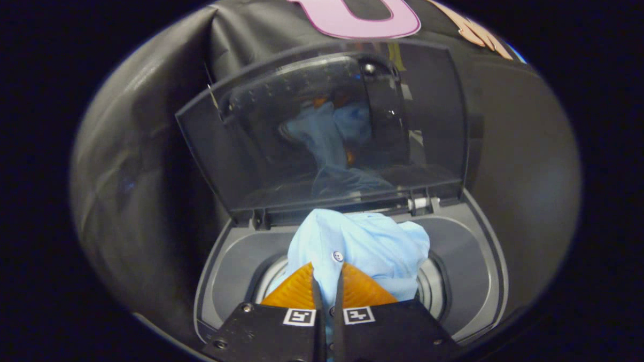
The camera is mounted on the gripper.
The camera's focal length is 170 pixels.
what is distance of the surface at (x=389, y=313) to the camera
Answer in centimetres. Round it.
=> approx. 5cm
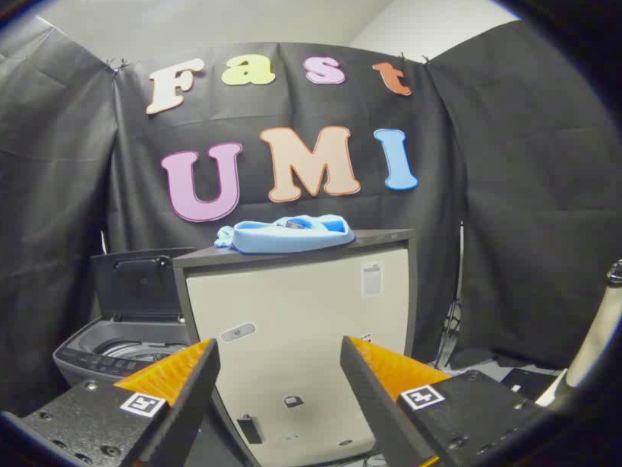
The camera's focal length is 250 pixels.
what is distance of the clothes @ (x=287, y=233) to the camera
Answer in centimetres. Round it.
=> approx. 32cm
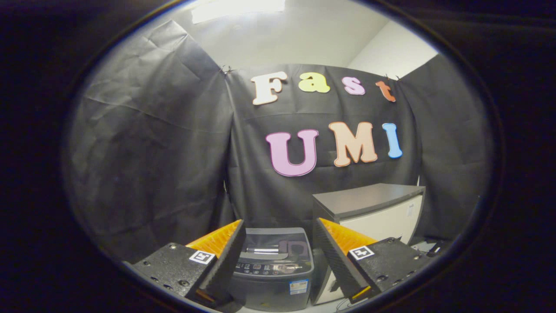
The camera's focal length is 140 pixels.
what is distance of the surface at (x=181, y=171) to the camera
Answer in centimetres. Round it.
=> approx. 46cm
